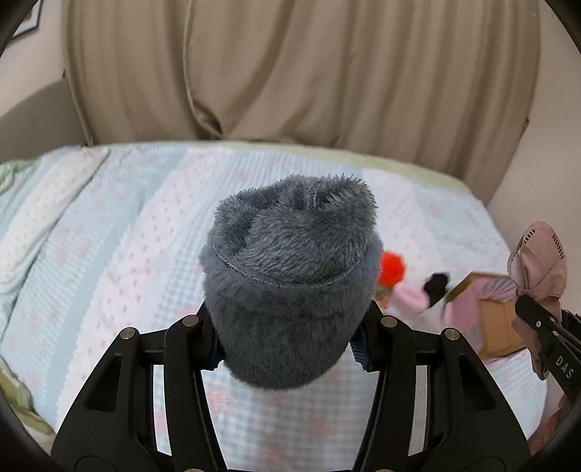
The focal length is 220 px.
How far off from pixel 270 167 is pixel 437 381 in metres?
0.546

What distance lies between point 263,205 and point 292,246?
0.73 inches

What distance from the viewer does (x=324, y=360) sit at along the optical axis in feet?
0.222

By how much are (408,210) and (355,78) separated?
0.453 metres

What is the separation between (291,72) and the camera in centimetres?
55.8

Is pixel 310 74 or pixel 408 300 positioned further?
pixel 310 74

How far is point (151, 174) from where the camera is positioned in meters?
0.495

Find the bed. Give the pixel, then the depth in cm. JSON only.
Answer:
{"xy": [108, 225], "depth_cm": 37.1}

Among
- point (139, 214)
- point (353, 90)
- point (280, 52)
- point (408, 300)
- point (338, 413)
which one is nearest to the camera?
point (338, 413)

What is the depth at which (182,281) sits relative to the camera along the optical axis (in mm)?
324

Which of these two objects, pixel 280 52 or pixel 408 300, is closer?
pixel 408 300

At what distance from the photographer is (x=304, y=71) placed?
1.811 ft

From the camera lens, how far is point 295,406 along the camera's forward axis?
0.219 m

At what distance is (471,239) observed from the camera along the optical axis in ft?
1.499

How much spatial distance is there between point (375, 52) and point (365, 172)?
1.318 feet

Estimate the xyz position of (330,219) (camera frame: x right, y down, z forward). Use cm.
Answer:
(1.1, -0.2, 6.3)

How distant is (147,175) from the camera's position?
0.491 metres

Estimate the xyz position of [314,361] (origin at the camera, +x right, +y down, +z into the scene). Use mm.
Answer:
(8, 46, 66)
